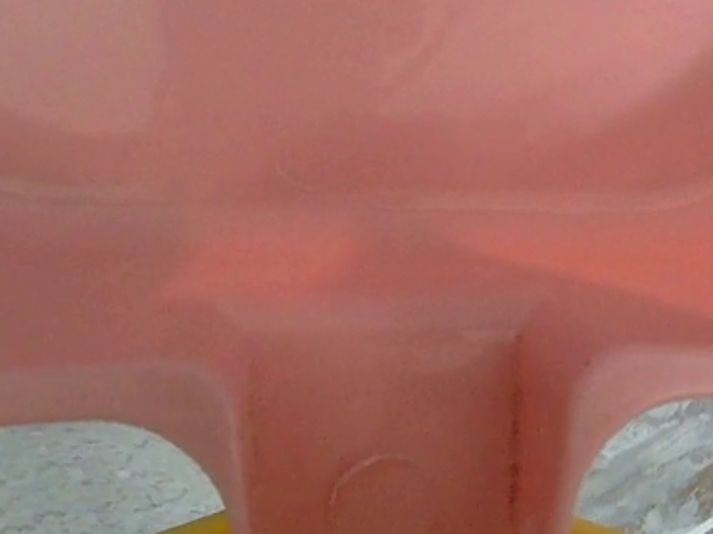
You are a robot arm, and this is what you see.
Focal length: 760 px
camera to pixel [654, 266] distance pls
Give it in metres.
Approx. 0.071 meters
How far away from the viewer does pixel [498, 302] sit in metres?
Approx. 0.064 meters
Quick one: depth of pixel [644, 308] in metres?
Approx. 0.063 meters
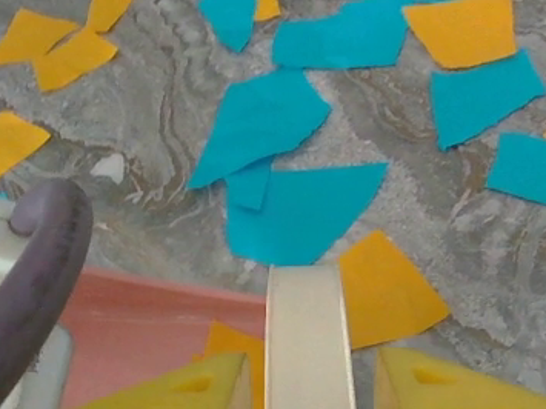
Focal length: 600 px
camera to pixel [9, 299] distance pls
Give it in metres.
Approx. 0.064 meters
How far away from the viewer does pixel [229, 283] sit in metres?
Approx. 0.295 meters
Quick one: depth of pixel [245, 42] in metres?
Approx. 0.372 meters
